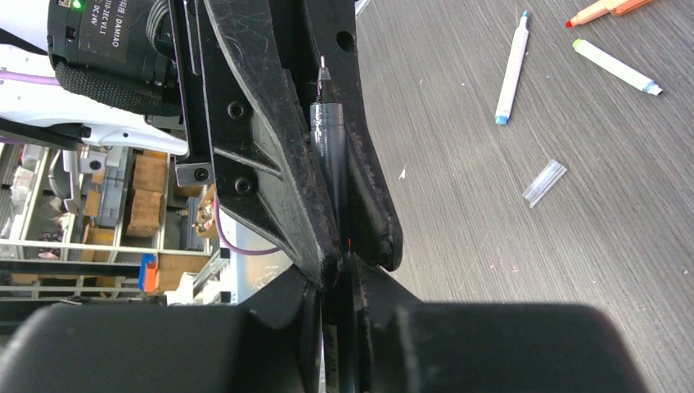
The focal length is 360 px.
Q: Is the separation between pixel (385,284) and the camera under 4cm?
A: No.
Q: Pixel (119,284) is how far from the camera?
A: 395.5cm.
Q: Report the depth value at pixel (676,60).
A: 25.0cm.
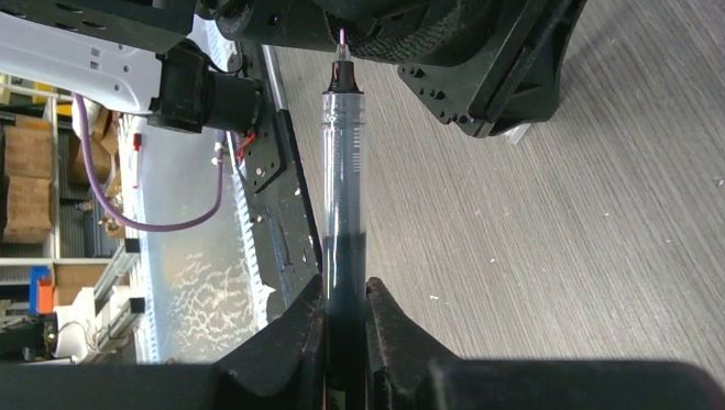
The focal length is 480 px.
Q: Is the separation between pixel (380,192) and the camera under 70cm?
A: Yes.
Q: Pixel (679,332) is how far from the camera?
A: 23.3cm.
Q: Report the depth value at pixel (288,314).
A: 10.7cm.
